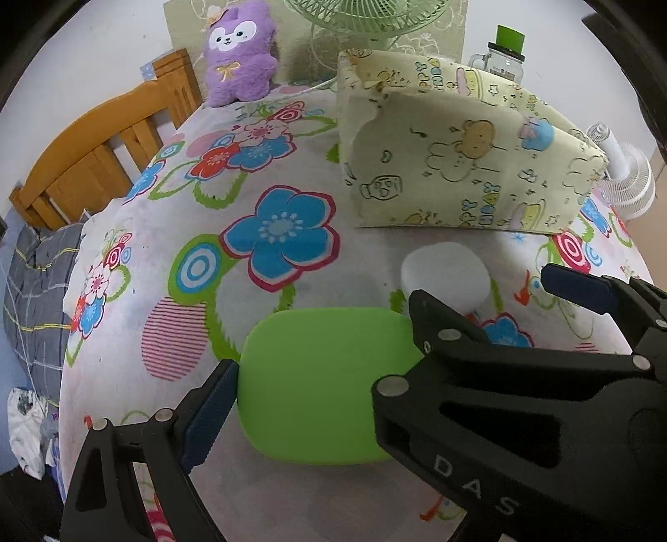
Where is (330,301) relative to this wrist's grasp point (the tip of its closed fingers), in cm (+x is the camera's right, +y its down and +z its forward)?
(-0.3, -2.9, 1.5)

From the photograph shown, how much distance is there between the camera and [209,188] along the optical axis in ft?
0.68

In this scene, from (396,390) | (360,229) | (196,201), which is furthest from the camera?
(196,201)

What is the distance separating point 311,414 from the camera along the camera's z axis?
0.10m

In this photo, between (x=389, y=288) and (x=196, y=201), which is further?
(x=196, y=201)

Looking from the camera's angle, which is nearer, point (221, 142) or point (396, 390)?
point (396, 390)

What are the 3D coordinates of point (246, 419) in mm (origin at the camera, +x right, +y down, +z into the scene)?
(-39, 55, 95)

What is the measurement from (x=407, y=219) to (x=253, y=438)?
150 mm

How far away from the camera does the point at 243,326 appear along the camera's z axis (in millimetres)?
140

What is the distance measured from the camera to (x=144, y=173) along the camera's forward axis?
0.799 ft

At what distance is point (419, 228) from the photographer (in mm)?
168

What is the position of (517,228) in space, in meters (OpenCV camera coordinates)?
(0.140, -0.049, 0.158)

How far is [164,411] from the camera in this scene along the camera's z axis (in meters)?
0.07

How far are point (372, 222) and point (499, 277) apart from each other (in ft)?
0.31

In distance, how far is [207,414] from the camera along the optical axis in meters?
0.08

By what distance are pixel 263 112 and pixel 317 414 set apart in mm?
377

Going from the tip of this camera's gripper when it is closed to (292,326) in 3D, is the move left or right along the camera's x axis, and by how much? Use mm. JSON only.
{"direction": "left", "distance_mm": 20}

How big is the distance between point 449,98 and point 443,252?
0.285 ft

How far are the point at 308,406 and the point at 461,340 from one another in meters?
0.07

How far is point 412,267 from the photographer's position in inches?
5.35

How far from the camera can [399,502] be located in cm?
9.2

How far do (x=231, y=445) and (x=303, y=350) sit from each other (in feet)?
0.22

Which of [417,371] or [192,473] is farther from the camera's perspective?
[192,473]

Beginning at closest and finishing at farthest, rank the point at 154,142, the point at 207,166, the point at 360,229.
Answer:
the point at 360,229 → the point at 207,166 → the point at 154,142

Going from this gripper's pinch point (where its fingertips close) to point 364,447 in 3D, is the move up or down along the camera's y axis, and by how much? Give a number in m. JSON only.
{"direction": "down", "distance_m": 0.029}

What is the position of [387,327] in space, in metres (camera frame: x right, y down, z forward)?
(0.023, 0.017, 0.114)

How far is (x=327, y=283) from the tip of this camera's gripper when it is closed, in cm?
4.5
